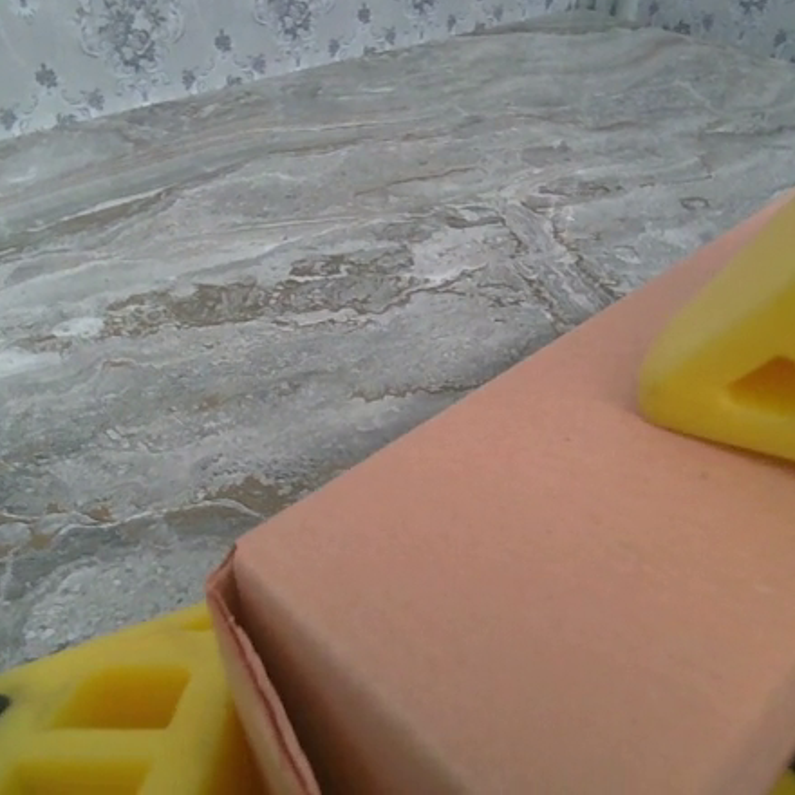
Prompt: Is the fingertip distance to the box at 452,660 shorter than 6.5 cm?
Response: Yes.

